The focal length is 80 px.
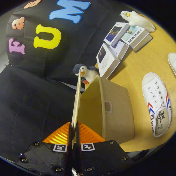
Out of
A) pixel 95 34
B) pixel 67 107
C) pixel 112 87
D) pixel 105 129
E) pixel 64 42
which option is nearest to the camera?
pixel 105 129

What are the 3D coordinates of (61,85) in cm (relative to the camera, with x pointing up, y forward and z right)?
(4.3, 106.0, -37.0)

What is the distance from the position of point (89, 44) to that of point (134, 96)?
657 mm

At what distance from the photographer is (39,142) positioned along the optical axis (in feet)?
0.18

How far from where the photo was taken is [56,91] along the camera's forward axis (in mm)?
988

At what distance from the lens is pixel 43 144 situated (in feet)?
0.18

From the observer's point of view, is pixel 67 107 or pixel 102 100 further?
pixel 67 107

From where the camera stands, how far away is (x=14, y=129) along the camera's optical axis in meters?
0.43

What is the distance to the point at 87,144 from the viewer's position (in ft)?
0.21

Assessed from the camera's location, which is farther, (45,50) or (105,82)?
(45,50)

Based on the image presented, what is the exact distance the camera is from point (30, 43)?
1.928 feet

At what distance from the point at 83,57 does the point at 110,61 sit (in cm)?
49.6

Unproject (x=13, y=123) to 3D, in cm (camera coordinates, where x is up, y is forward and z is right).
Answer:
(-40.9, 46.4, -72.5)

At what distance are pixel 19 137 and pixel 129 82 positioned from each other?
3.415 feet

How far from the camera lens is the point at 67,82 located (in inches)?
44.97

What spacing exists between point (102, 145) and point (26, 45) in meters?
1.08

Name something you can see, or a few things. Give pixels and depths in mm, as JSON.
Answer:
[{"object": "storage box", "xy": [115, 110], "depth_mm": 220}]

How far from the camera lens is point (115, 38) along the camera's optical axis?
0.36 meters
